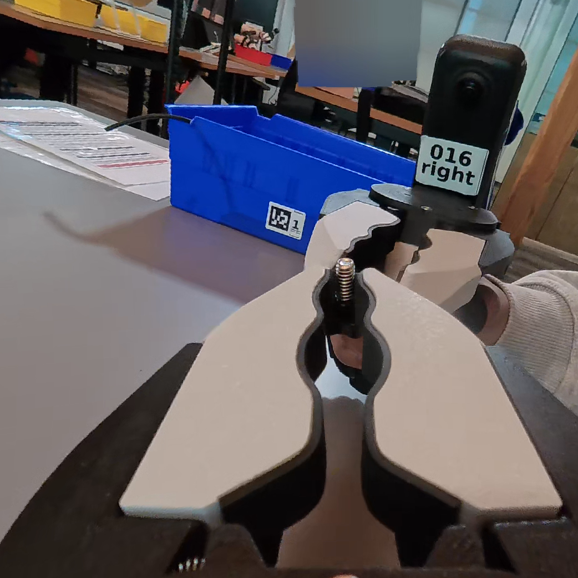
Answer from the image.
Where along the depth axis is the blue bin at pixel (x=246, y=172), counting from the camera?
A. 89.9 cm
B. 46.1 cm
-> B
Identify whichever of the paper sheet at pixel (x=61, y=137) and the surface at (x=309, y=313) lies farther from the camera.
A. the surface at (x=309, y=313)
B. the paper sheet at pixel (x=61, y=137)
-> B
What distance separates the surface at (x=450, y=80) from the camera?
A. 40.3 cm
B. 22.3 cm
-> B
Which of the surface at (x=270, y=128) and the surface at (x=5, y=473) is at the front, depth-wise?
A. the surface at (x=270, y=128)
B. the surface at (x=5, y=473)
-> B
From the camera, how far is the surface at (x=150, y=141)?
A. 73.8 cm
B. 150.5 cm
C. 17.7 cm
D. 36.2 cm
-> A
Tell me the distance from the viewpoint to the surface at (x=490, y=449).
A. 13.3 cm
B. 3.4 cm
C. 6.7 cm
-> C
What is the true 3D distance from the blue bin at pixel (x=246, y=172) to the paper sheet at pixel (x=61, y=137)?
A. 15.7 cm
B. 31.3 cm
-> B
